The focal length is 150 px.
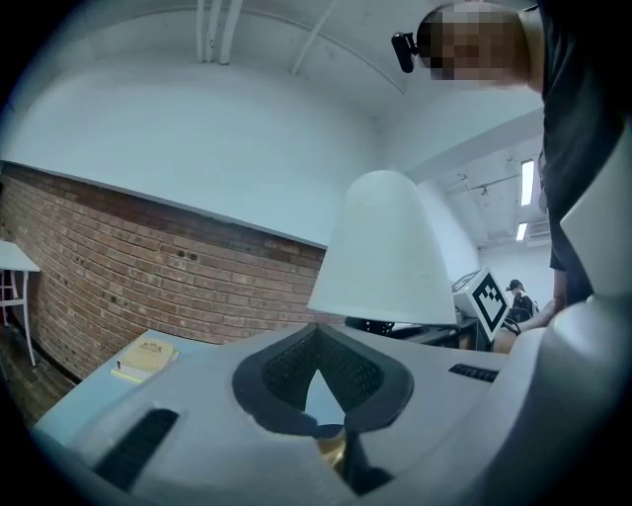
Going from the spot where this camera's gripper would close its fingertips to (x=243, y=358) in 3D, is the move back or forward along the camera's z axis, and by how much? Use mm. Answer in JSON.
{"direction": "back", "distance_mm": 56}

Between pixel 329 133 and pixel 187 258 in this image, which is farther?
pixel 329 133

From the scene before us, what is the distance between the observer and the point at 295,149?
879mm

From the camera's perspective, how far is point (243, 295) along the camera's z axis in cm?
75.7

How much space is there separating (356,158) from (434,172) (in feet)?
2.145

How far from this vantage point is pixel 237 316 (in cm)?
72.4

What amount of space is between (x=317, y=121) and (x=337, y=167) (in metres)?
0.478

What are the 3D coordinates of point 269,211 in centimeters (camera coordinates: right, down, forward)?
(-24.3, -20.0, 75.0)

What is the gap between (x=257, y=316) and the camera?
77.2 cm

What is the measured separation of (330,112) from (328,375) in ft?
5.655

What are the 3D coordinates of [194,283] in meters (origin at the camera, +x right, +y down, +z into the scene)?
(-0.636, 0.173, 0.647)

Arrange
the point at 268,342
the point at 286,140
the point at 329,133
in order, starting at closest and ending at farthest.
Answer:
the point at 268,342 → the point at 286,140 → the point at 329,133

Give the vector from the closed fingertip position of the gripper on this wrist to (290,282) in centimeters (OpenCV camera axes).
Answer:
(-15.9, 14.3, 78.4)

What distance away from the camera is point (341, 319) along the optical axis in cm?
101.5

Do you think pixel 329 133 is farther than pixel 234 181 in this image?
Yes

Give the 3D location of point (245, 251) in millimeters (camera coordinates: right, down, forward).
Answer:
(-395, 8, 797)

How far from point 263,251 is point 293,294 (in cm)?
31.7

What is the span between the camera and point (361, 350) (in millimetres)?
66

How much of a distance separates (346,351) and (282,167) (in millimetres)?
956

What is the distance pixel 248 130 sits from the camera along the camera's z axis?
2.425 ft

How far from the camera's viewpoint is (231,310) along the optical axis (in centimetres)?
71.5

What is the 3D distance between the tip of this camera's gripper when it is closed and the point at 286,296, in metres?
0.813

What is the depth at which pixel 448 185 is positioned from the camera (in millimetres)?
1940

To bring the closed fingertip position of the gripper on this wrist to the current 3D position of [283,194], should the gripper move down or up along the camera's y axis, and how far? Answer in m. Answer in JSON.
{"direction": "up", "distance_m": 0.369}

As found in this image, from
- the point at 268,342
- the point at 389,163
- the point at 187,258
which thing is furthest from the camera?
the point at 389,163

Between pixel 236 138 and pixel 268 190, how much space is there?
398 millimetres
